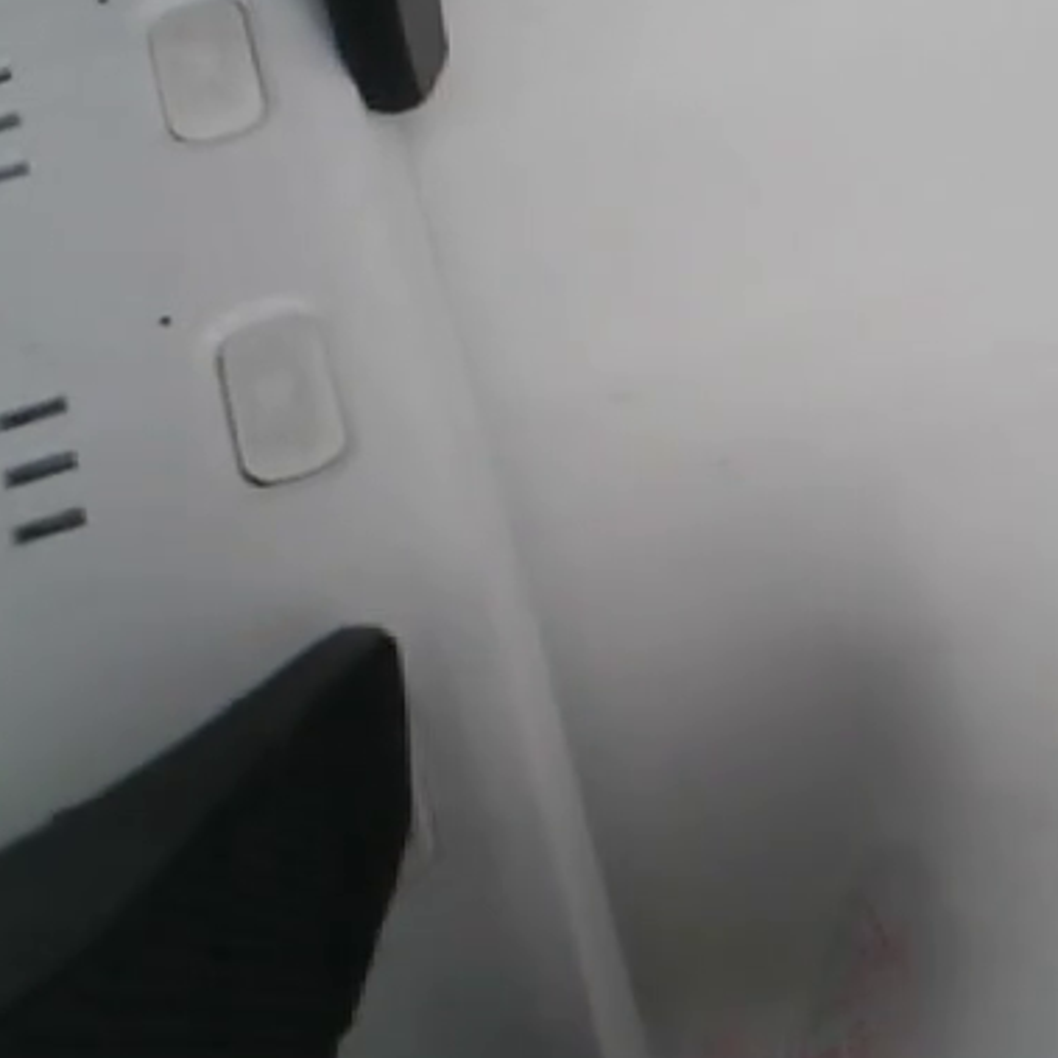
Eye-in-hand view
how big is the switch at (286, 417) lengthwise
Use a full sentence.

The estimate for the length of the switch at (286, 417) is 18 mm.

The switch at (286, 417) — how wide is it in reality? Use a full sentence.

Width-wise, the switch at (286, 417) comes in at 11 mm.

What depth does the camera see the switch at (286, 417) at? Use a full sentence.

The distance between the camera and the switch at (286, 417) comes out to 145 mm.

